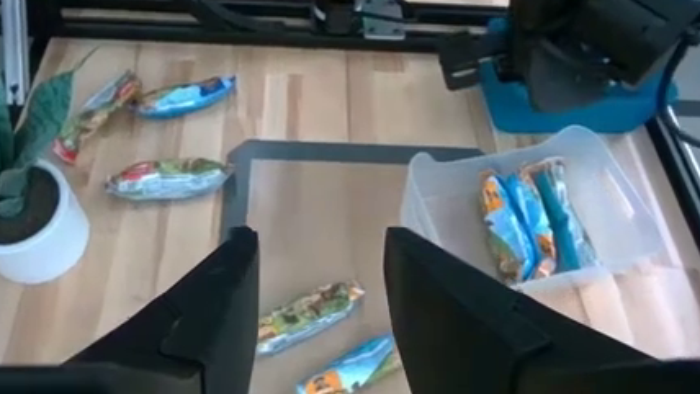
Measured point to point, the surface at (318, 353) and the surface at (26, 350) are 0.25 metres apart.
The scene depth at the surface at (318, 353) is 0.48 metres.
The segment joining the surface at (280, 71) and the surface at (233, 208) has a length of 0.20 metres.
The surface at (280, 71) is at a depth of 0.64 metres.
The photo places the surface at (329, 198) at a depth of 0.56 metres.
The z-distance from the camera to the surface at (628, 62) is 0.39 metres.
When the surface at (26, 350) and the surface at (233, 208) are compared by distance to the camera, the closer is the surface at (26, 350).
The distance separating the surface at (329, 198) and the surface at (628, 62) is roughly 0.29 metres.
